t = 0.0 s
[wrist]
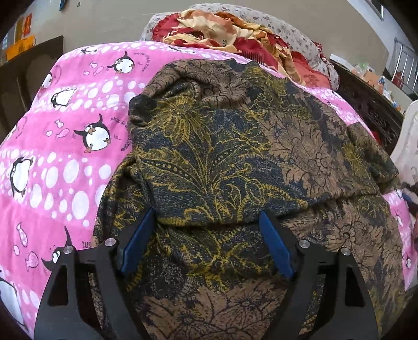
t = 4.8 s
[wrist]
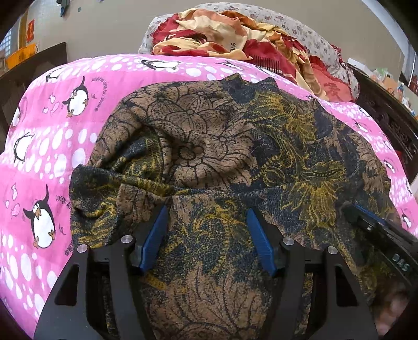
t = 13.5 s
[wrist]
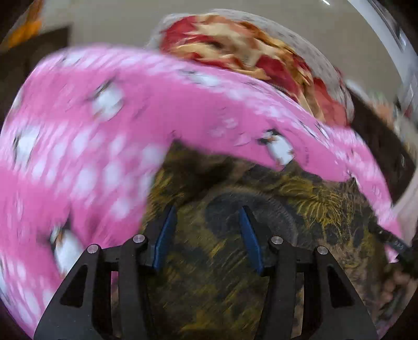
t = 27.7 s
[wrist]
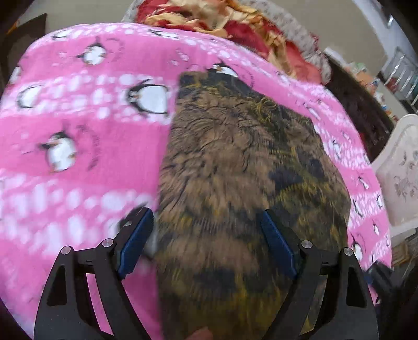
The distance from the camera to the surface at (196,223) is 4 in.
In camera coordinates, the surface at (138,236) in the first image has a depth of 3 in.
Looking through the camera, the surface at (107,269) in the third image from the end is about 2 in away.
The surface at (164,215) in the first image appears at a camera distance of 4 in.
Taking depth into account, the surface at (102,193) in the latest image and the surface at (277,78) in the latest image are 15 in apart.
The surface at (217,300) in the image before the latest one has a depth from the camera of 3 in.
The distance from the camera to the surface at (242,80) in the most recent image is 8 in.
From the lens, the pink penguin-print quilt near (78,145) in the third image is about 4 in away.
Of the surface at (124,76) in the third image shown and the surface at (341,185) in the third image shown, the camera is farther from the surface at (341,185) in the third image shown.
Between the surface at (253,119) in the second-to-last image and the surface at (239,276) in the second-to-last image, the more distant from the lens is the surface at (253,119) in the second-to-last image.
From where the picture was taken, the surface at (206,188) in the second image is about 5 in away.
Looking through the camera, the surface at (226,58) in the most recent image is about 8 in away.
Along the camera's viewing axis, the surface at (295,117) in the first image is 8 in out.
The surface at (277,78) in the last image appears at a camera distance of 12 in.
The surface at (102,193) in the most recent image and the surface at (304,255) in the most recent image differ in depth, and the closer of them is the surface at (304,255) in the most recent image.
